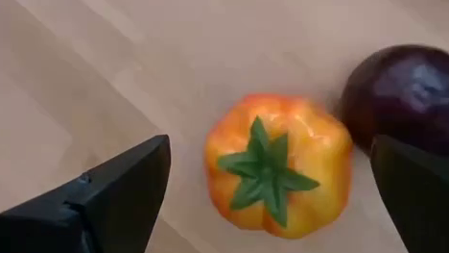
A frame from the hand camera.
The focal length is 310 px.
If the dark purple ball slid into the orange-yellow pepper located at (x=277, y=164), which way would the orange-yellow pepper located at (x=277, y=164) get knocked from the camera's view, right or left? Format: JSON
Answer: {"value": "left"}
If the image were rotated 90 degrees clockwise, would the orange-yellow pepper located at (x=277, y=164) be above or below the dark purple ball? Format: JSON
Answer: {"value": "above"}
